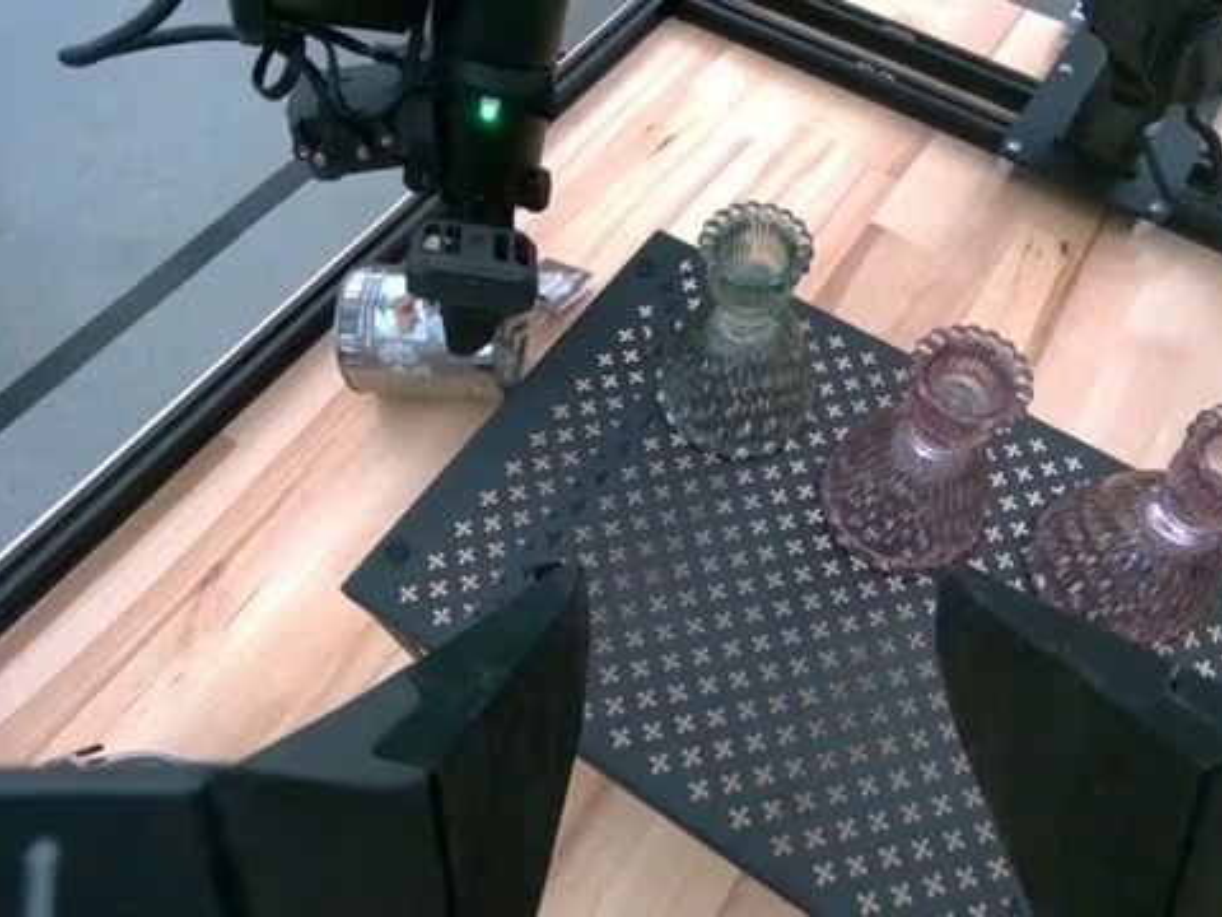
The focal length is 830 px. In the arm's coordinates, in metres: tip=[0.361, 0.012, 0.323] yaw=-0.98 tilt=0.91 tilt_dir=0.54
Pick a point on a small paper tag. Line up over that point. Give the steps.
Small paper tag: pixel (566, 278)
Spot straight below the gripper: (690, 831)
Offset right in the picture ≈ -0.074 m
Offset up in the picture ≈ 0.339 m
Picture right, in the arm's axes = (cos(yaw), sin(yaw)) = (cos(-0.98), sin(-0.98)) = (0.557, -0.830)
Picture up, in the arm's axes = (-sin(yaw), cos(yaw)) = (0.830, 0.557)
Move = offset right * picture right + offset up * picture up = -0.074 * (0.557, -0.830) + 0.339 * (0.830, 0.557) = (0.240, 0.250) m
Target = tip + move = (0.361, 0.012) + (0.240, 0.250) = (0.601, 0.262) m
Distance to move = sqrt(0.240^2 + 0.250^2) = 0.347 m
Lined up before the move (within 0.02 m)? 0.347 >= 0.02, so no
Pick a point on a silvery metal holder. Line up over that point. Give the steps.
Silvery metal holder: pixel (395, 360)
Spot straight below the gripper: (690, 831)
Offset right in the picture ≈ -0.151 m
Offset up in the picture ≈ 0.234 m
Picture right, in the arm's axes = (cos(yaw), sin(yaw)) = (cos(-0.98), sin(-0.98)) = (0.557, -0.830)
Picture up, in the arm's axes = (-sin(yaw), cos(yaw)) = (0.830, 0.557)
Move = offset right * picture right + offset up * picture up = -0.151 * (0.557, -0.830) + 0.234 * (0.830, 0.557) = (0.110, 0.256) m
Target = tip + move = (0.361, 0.012) + (0.110, 0.256) = (0.471, 0.268) m
Distance to move = sqrt(0.110^2 + 0.256^2) = 0.279 m
Lined up before the move (within 0.02 m)? 0.279 >= 0.02, so no
